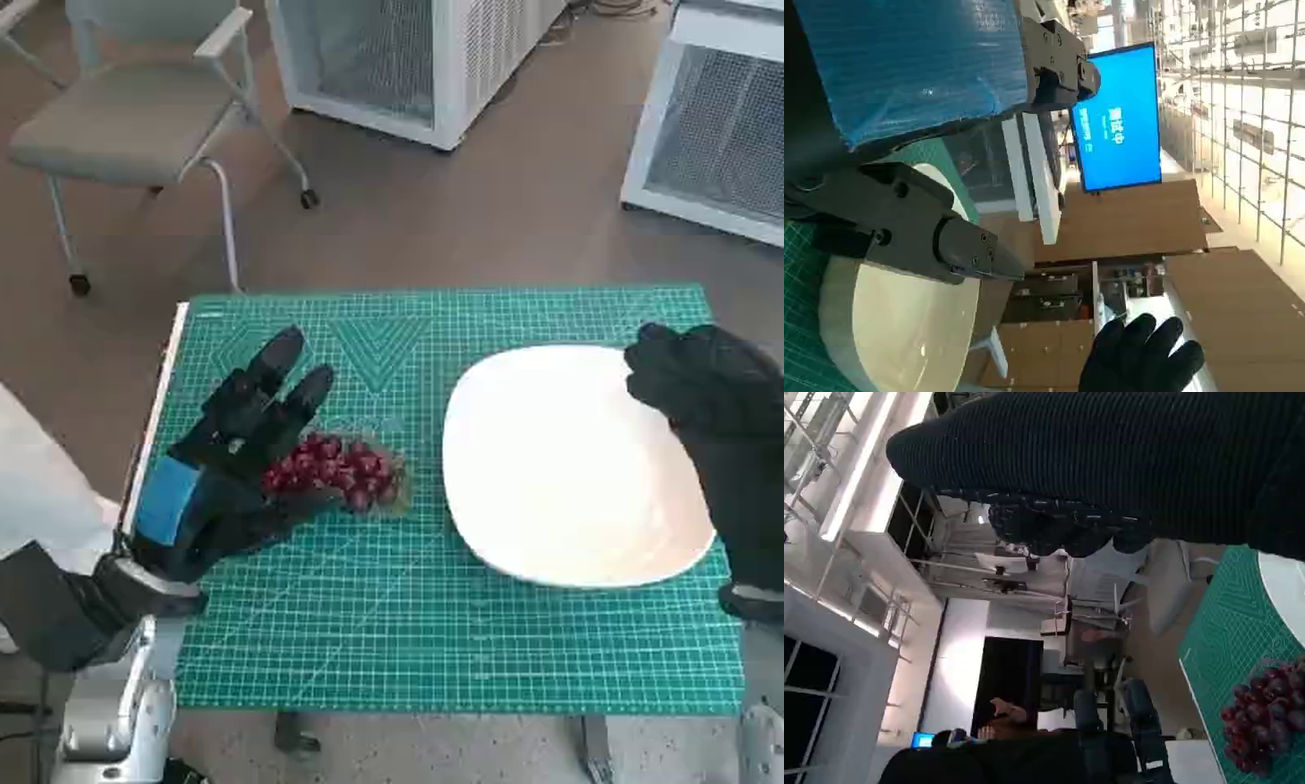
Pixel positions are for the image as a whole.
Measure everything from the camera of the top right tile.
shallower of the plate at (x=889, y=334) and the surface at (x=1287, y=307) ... plate at (x=889, y=334)
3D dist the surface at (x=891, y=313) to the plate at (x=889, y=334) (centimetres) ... 2.0
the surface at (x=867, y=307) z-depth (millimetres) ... 330
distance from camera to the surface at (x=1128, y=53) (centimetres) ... 119.8
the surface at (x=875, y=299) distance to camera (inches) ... 13.5
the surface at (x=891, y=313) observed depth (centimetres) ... 36.7
